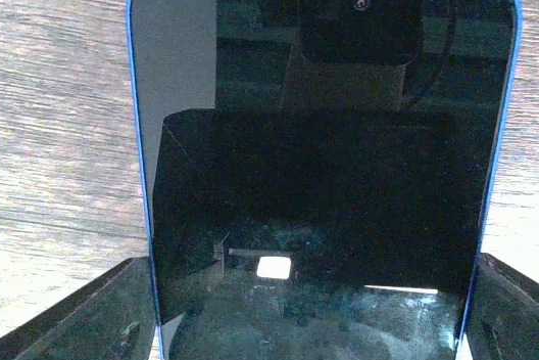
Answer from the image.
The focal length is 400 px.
Shift needed to aim at the phone at x=321, y=93, excluding any forward motion (centimeters)? Use a full sentence.
Along its own axes, the gripper should go toward the phone at x=321, y=93 by 0.2 cm to the right and 4.5 cm up.

What's the range from the camera to the phone at x=321, y=93 (centimeters)? Use a full sentence.
Seen from the camera, the phone at x=321, y=93 lies at a depth of 8.0 cm.

